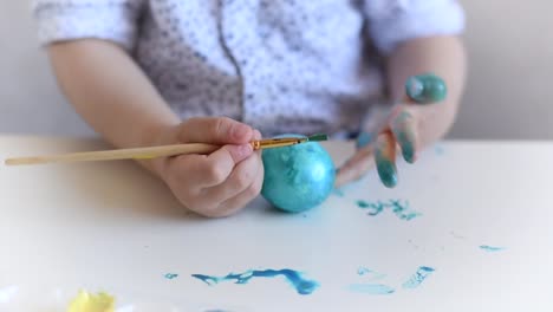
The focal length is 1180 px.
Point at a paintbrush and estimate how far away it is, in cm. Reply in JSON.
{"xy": [156, 151], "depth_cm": 67.0}
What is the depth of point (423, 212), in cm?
72.5
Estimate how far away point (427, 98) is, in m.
0.774
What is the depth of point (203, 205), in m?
0.698
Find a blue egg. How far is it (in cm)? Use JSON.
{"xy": [298, 176], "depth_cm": 70.7}
